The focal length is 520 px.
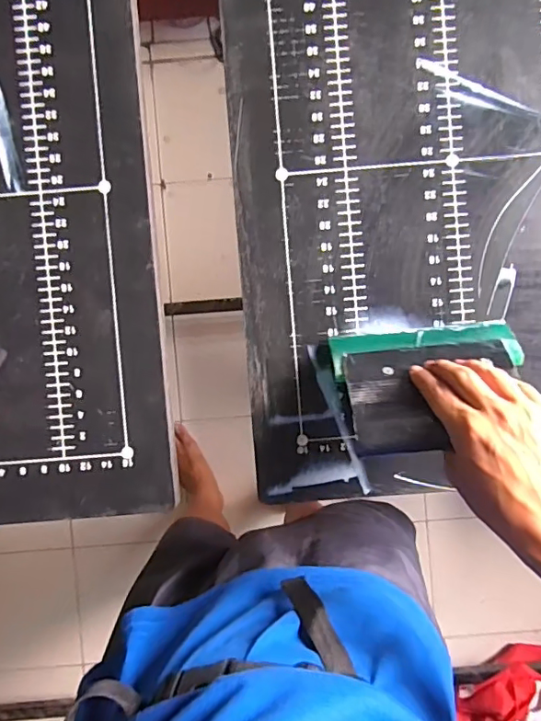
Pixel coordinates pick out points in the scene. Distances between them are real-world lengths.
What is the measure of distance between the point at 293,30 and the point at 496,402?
1.259 ft

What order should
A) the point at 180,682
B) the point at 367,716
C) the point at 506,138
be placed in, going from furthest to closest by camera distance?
the point at 506,138
the point at 180,682
the point at 367,716

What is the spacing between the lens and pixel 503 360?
16.75 inches

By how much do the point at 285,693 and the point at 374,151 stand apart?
0.440 m

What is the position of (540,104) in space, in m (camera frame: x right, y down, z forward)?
(0.251, -0.238, 0.465)

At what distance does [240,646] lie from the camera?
411 millimetres

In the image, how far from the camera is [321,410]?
1.598 feet

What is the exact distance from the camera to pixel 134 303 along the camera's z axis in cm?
49.7

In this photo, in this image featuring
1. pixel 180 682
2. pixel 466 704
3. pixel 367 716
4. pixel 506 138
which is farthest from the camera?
pixel 466 704

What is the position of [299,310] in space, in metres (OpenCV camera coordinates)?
(0.029, -0.047, 0.489)

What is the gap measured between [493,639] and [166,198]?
144.3 cm

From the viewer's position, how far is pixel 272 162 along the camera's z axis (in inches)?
19.15

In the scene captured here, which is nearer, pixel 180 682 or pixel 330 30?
pixel 180 682

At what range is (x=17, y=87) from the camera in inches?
19.97

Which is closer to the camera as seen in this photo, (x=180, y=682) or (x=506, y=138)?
(x=180, y=682)

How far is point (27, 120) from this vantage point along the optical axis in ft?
1.653

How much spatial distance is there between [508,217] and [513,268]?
48 mm

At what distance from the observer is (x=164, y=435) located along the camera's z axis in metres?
0.500

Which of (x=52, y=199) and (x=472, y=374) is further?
(x=52, y=199)

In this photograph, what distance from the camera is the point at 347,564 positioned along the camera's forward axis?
1.803ft

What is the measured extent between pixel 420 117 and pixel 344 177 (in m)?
0.090

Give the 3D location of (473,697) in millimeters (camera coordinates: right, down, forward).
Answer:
(506, 838, 1251)

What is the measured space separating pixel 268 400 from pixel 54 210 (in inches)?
10.55
